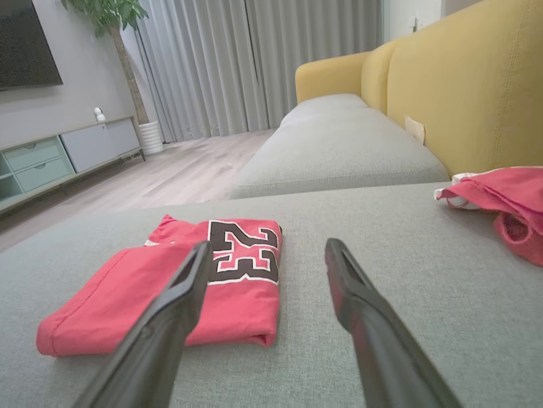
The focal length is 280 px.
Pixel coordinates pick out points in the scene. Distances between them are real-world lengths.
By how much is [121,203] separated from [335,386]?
2007 millimetres

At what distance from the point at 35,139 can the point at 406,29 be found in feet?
9.442

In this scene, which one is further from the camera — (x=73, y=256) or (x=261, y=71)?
(x=261, y=71)

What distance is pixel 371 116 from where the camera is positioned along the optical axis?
1.254m

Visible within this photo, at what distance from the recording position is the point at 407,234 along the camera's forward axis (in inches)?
12.44

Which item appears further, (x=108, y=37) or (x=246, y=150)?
(x=108, y=37)

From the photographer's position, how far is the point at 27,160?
187.2 centimetres

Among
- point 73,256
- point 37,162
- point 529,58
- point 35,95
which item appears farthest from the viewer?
point 35,95

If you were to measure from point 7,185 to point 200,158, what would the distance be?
4.993ft

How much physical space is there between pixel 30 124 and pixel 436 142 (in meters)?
2.859

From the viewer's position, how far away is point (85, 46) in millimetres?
2856

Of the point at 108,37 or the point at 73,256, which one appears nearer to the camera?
the point at 73,256

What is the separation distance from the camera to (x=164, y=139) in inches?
167.67

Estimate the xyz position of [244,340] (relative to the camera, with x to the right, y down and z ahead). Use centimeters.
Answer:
(-2.3, 11.2, 21.9)

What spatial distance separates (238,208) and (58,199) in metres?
2.479

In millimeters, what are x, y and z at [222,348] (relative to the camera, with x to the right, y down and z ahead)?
(-40, 118, 217)

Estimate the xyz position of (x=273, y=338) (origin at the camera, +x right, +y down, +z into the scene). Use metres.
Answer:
(0.001, 0.103, 0.206)

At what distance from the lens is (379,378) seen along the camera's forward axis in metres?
0.060

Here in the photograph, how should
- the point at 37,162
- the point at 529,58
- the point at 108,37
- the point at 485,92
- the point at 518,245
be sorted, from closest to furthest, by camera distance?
the point at 518,245 → the point at 529,58 → the point at 485,92 → the point at 37,162 → the point at 108,37

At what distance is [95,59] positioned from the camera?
9.816 ft

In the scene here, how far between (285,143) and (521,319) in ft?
2.731

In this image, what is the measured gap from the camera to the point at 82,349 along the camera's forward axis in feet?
0.700

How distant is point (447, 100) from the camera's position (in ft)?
2.344
